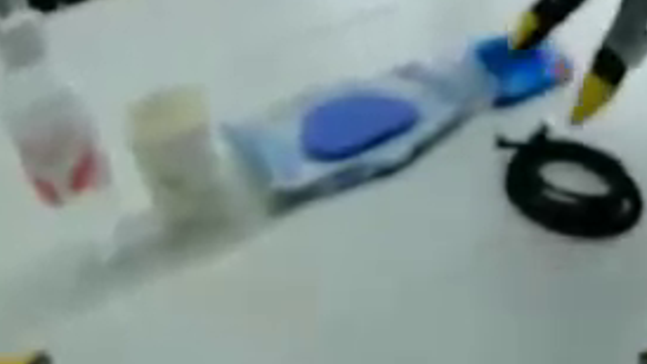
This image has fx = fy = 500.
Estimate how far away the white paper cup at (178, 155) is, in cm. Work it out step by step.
Actual size ≈ 5.6 cm
Edge pixels: (137, 166), (216, 147)
Apparent size = √((216 - 137)² + (166 - 147)²) = 81 px
Depth = focal length × actual size / apparent size = 500 × 5.6 / 81 = 34.6 cm
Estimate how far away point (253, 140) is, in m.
0.418
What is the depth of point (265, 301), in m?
0.295
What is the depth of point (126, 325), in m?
0.281
